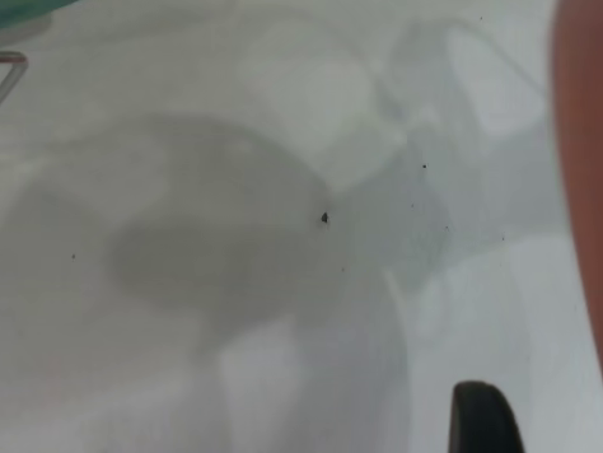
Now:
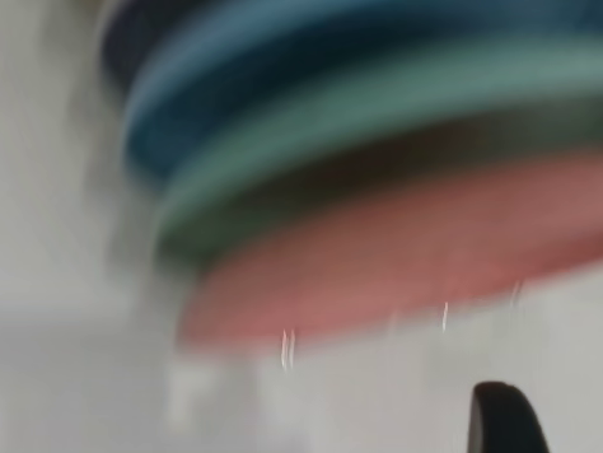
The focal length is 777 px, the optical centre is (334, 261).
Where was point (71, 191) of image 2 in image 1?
out of view
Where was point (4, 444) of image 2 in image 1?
out of view
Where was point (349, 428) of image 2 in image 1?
out of view
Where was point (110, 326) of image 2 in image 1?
out of view
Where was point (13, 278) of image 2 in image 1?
out of view
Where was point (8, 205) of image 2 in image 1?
out of view
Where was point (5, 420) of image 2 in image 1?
out of view
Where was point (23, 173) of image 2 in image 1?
out of view
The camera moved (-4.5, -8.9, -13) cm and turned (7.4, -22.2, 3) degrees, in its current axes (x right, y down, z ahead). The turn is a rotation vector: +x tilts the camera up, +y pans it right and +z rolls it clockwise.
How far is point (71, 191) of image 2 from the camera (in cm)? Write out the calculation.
In image 1: out of view, so can't triangulate
Depth ~ 34.0 cm
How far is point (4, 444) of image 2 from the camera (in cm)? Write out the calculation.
In image 1: out of view, so can't triangulate
Depth ~ 31.9 cm
